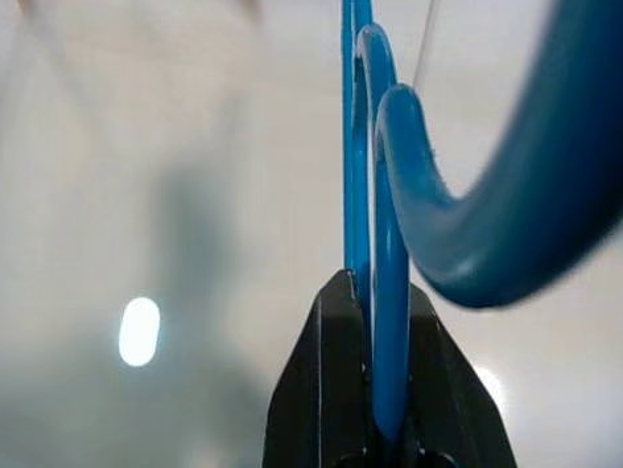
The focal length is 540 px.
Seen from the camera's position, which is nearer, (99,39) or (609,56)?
(609,56)

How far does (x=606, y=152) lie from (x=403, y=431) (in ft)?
0.141

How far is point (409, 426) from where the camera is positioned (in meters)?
0.067

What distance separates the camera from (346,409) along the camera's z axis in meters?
0.069

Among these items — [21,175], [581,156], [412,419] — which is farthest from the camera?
[21,175]

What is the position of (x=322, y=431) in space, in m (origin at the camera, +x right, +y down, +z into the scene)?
(0.001, 0.024, 0.066)

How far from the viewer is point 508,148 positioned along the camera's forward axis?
48mm

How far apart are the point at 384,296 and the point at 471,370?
0.020m

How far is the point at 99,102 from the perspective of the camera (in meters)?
0.760

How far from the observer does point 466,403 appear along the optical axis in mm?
72

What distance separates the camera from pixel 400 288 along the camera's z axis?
0.068 meters

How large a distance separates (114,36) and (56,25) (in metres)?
0.090

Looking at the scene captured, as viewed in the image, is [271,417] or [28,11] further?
[28,11]

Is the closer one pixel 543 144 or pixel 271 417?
pixel 543 144

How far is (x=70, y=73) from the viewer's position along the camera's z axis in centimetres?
76.8

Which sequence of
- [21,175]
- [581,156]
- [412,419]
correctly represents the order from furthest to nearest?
[21,175], [412,419], [581,156]

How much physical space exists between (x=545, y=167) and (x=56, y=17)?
890 millimetres

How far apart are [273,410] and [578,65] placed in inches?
2.14

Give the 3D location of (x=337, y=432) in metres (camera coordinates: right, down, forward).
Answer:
(0.003, 0.024, 0.066)

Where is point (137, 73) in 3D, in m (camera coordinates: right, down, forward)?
(-0.244, -0.228, 0.759)

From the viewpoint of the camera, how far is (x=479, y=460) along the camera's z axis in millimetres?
65

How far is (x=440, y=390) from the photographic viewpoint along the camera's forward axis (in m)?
0.072
